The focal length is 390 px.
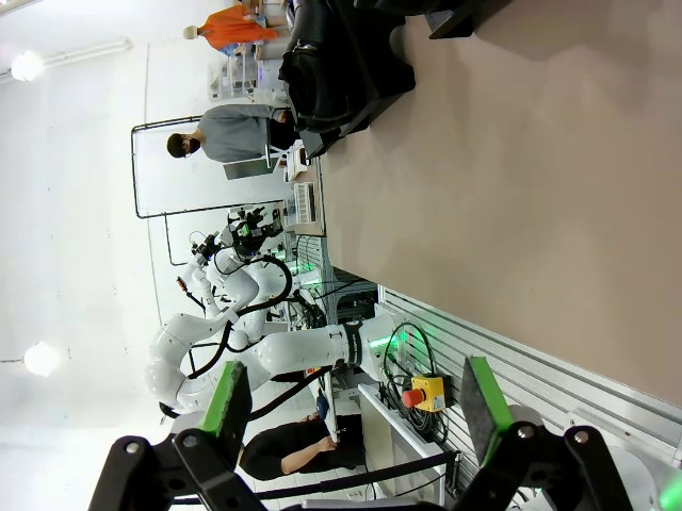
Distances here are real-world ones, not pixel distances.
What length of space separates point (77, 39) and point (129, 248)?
3273 mm

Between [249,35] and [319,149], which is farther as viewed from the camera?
[249,35]

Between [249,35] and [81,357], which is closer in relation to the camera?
[249,35]

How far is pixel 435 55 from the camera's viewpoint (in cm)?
45.8

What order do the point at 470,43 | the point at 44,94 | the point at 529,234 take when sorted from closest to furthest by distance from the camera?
the point at 529,234 → the point at 470,43 → the point at 44,94

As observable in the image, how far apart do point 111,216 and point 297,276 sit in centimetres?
348.3

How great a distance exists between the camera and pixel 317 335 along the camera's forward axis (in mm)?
1031

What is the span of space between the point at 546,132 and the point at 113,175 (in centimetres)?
552.4

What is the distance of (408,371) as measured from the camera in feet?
3.283

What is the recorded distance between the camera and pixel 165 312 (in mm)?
4798

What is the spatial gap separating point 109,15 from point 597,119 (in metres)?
5.870

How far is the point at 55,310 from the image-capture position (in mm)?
4217

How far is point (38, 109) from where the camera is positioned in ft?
13.430

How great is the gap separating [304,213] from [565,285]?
205.9 centimetres

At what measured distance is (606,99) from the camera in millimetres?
226

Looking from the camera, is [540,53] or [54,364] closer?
[540,53]

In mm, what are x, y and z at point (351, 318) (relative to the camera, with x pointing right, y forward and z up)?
(52, 2216, -320)

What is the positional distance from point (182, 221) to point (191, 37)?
2.409 meters

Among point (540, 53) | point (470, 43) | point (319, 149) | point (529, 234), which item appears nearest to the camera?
point (540, 53)

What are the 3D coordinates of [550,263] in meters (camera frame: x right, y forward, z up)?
(0.191, 0.319, 0.000)

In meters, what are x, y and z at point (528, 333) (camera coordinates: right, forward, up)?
(0.188, 0.356, -0.071)

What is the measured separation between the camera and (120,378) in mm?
4503

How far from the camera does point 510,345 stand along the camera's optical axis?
1.941ft
